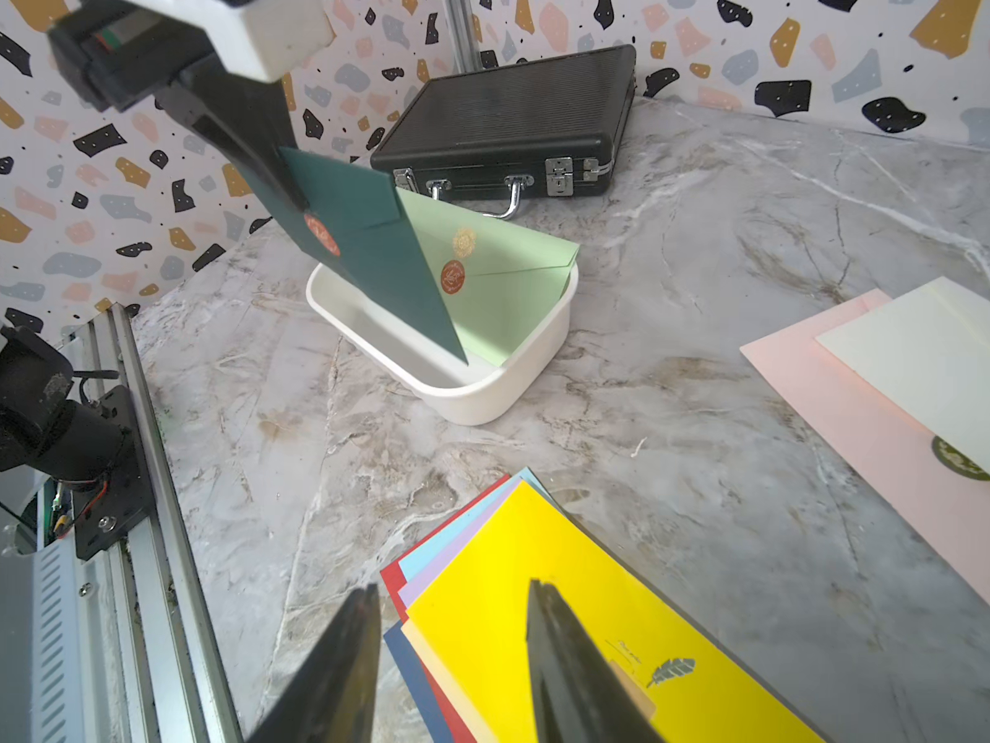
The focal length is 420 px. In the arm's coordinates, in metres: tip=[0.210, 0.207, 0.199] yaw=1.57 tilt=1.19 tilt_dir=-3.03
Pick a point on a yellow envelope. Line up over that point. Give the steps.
Yellow envelope: pixel (468, 615)
Going straight down, the gripper lands at: (544, 691)
Offset right in the picture ≈ -0.039 m
Offset up in the picture ≈ 0.034 m
Picture right, in the arm's axes = (cos(yaw), sin(yaw)) = (cos(1.57), sin(1.57)) = (0.001, 1.000)
Picture up, in the arm's axes = (-sin(yaw), cos(yaw)) = (-1.000, 0.001)
Move = offset right × picture right + offset up × picture up = -0.039 × (0.001, 1.000) + 0.034 × (-1.000, 0.001) = (-0.034, -0.039) m
Goal = tip + move = (0.210, 0.207) + (-0.034, -0.039) = (0.176, 0.168) m
Length of the move = √((-0.034)² + (-0.039)²) = 0.052 m
Lined up already (within 0.02 m)? 0.052 ≥ 0.02, so no
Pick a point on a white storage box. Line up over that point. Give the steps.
White storage box: pixel (472, 393)
Going straight down, the gripper lands at: (544, 691)
Offset right in the picture ≈ -0.021 m
Offset up in the picture ≈ 0.148 m
Picture right, in the arm's axes = (cos(yaw), sin(yaw)) = (cos(1.57), sin(1.57)) = (0.001, 1.000)
Picture up, in the arm's axes = (-sin(yaw), cos(yaw)) = (-1.000, 0.001)
Move = offset right × picture right + offset up × picture up = -0.021 × (0.001, 1.000) + 0.148 × (-1.000, 0.001) = (-0.148, -0.021) m
Goal = tip + move = (0.210, 0.207) + (-0.148, -0.021) = (0.062, 0.186) m
Length of the move = √((-0.148)² + (-0.021)²) = 0.149 m
Lined up already (within 0.02 m)? 0.149 ≥ 0.02, so no
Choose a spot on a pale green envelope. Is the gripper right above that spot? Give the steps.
Pale green envelope: pixel (518, 267)
Going straight down, the gripper lands at: (544, 691)
Offset right in the picture ≈ 0.022 m (measured in the arm's xy plane; from this camera angle, the point appears left of the landing spot)
Offset up in the picture ≈ 0.258 m
Picture right, in the arm's axes = (cos(yaw), sin(yaw)) = (cos(1.57), sin(1.57)) = (0.001, 1.000)
Picture up, in the arm's axes = (-sin(yaw), cos(yaw)) = (-1.000, 0.001)
Move = offset right × picture right + offset up × picture up = 0.022 × (0.001, 1.000) + 0.258 × (-1.000, 0.001) = (-0.258, 0.022) m
Goal = tip + move = (0.210, 0.207) + (-0.258, 0.022) = (-0.048, 0.229) m
Length of the move = √((-0.258)² + 0.022²) = 0.259 m
Lined up (within 0.02 m)? 0.259 ≥ 0.02, so no
